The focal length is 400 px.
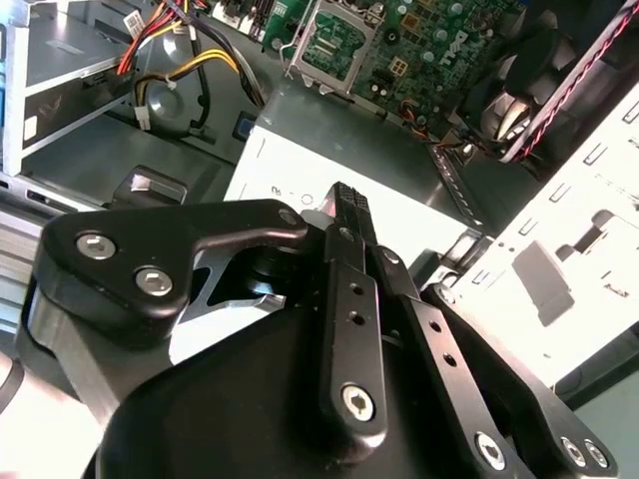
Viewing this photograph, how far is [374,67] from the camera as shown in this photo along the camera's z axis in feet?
1.014

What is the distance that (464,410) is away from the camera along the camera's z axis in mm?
71

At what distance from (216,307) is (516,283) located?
0.419 metres

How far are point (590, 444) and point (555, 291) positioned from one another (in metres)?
0.241

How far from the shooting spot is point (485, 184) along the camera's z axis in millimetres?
262

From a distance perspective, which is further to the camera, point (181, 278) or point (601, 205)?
point (601, 205)

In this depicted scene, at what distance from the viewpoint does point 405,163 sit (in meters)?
0.265

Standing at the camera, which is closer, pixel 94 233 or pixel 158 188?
pixel 94 233

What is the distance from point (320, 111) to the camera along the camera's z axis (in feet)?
0.879

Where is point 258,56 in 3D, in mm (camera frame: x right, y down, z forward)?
(-49, -145, 316)

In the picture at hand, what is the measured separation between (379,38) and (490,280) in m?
0.197

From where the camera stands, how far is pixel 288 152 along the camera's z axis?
0.660 ft

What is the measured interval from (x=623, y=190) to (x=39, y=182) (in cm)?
46.7

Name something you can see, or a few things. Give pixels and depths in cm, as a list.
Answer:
- CPU socket (335, 41): 30.0 cm

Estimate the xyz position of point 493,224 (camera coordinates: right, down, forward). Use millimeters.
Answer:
(104, -8, 233)

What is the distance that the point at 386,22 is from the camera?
29.0 centimetres

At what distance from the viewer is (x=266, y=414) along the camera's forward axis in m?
0.063

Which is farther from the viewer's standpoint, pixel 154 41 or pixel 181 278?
pixel 154 41
